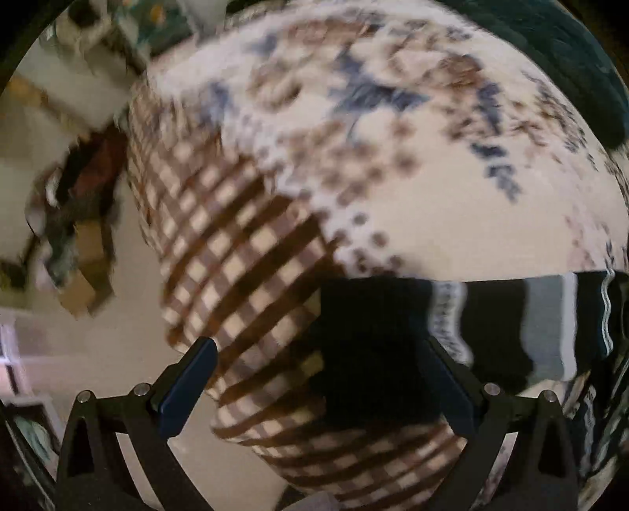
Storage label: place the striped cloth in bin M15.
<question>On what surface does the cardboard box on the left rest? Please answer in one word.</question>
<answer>Floor</answer>
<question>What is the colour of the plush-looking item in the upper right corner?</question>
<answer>The plush-looking item is dark green.</answer>
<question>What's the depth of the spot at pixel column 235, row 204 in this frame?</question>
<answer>16.5 cm</answer>
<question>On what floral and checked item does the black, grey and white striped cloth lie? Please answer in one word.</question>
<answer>Blanket</answer>
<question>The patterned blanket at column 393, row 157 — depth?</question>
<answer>16.4 cm</answer>
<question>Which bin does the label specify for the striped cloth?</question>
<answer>The label specifies bin M15.</answer>
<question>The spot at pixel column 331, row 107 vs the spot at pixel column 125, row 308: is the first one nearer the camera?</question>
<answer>yes</answer>
